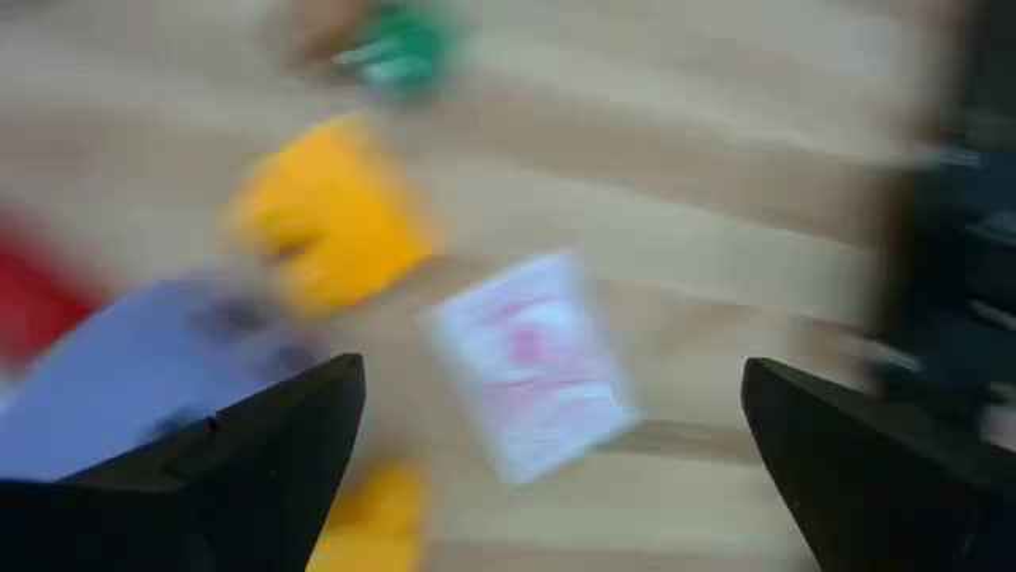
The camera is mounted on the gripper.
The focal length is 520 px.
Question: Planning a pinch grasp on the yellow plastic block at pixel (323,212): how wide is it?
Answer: 6.0 centimeters

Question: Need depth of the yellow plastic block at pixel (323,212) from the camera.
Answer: 19.4 centimeters

